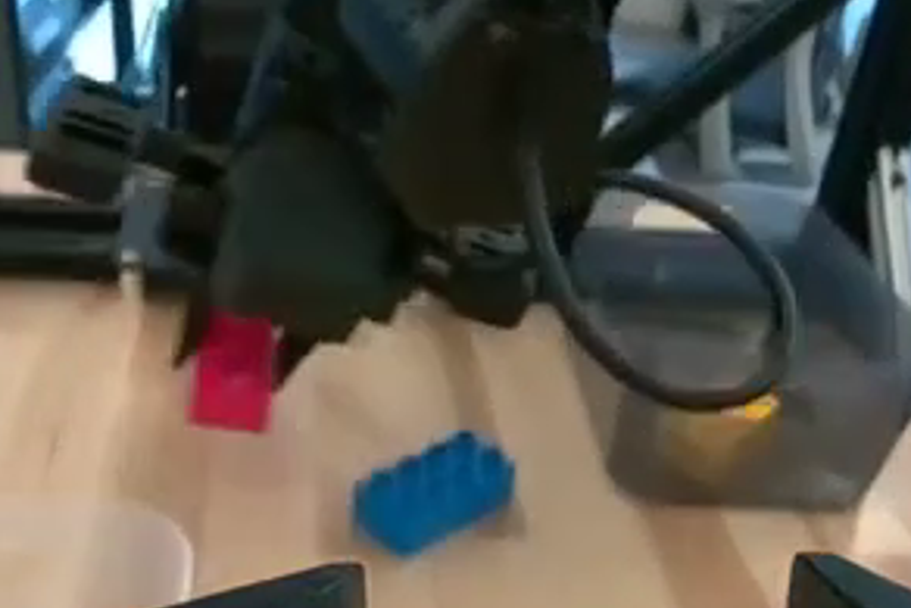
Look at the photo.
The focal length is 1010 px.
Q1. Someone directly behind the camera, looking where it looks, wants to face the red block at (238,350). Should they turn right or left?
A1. left

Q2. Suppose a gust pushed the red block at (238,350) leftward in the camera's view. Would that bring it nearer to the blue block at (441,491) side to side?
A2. no

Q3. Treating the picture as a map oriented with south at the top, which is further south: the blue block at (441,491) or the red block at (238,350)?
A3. the red block

